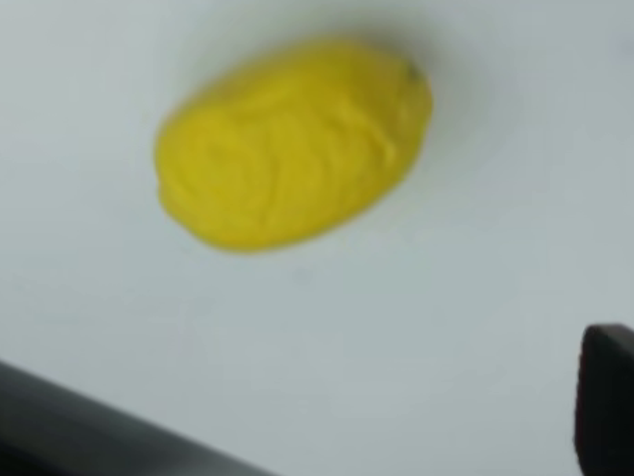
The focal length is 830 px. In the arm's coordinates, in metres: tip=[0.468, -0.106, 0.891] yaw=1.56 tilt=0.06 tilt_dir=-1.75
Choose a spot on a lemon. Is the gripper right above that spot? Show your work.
Lemon: pixel (292, 145)
Spot straight below the gripper: (293, 137)
Offset right in the picture ~ 0.000 m
Offset up in the picture ~ -0.003 m
Picture right, in the arm's axes = (cos(yaw), sin(yaw)) = (cos(1.56), sin(1.56)) = (0.011, 1.000)
Picture up, in the arm's axes = (-sin(yaw), cos(yaw)) = (-1.000, 0.011)
Move = offset right * picture right + offset up * picture up = 0.000 * (0.011, 1.000) + (-0.003) * (-1.000, 0.011) = (0.003, 0.000) m
New position = tip + move = (0.468, -0.106) + (0.003, 0.000) = (0.471, -0.106) m
Distance to move = sqrt(0.003**2 + 0.000**2) = 0.003 m
Lined up (within 0.02 m)? 0.003 < 0.02, so yes
